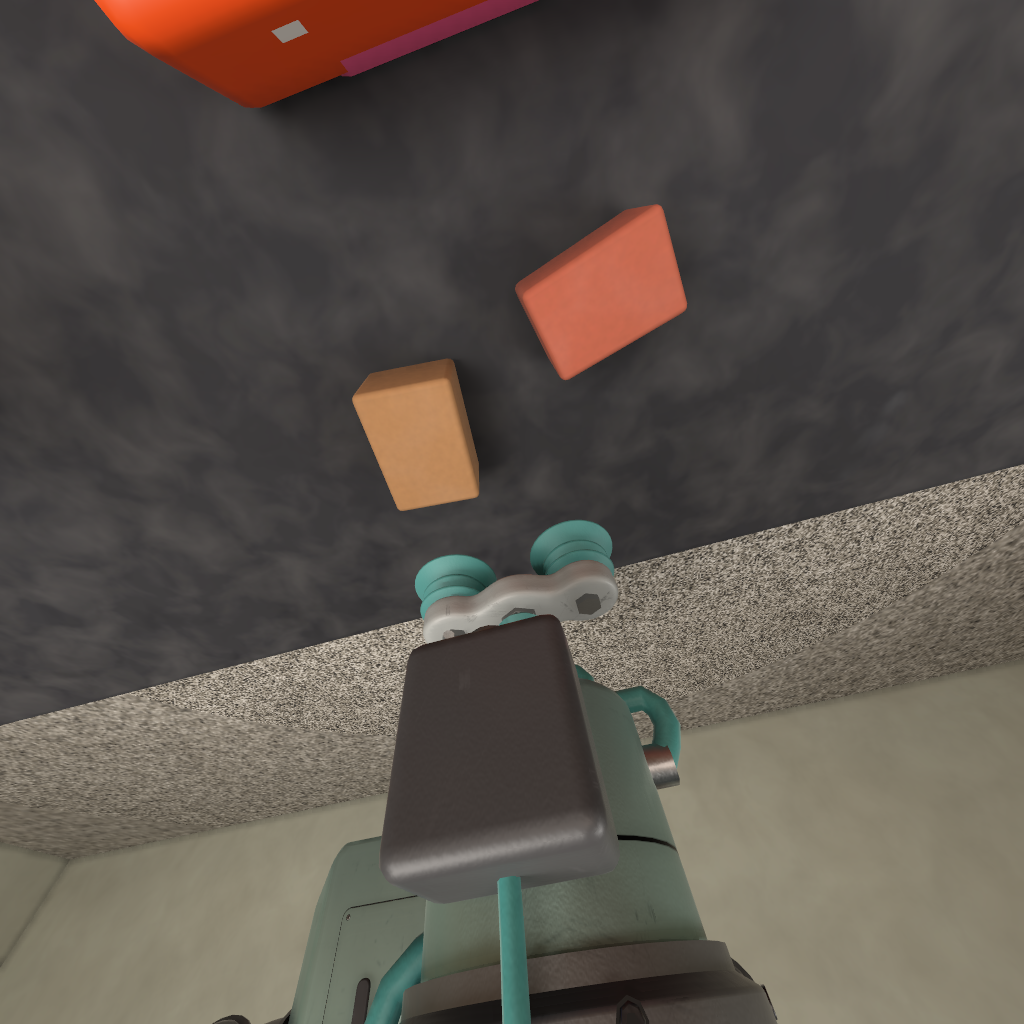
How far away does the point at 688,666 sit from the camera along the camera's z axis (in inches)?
77.97

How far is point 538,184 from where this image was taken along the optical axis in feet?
0.693

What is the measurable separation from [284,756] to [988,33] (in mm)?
3015

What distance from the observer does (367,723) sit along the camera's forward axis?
2052 millimetres

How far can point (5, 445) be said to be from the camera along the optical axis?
27.1cm

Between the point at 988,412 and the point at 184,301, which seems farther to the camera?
the point at 988,412

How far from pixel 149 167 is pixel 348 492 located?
207mm

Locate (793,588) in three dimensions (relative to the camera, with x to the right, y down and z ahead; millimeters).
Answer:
(1236, 336, 1675)

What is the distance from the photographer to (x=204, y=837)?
271.2 centimetres

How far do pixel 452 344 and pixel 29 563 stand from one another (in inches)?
16.41

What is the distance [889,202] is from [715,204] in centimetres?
10.8

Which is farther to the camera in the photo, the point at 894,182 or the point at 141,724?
the point at 141,724

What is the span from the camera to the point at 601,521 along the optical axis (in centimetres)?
35.6

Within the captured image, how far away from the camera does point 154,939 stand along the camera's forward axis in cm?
232.5

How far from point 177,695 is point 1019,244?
103.21 inches

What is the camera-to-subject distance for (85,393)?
255 millimetres

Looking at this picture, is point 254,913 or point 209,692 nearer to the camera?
point 209,692

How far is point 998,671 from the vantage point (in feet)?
7.268

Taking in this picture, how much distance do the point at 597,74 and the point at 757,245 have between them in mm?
131

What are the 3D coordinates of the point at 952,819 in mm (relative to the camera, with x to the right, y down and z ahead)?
(2110, 1473, 1827)

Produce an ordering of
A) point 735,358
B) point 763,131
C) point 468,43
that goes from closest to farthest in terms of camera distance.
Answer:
point 468,43 < point 763,131 < point 735,358

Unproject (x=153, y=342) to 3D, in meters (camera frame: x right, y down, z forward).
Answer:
(-0.226, -0.107, 0.241)

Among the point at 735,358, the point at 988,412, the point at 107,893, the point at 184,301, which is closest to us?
the point at 184,301
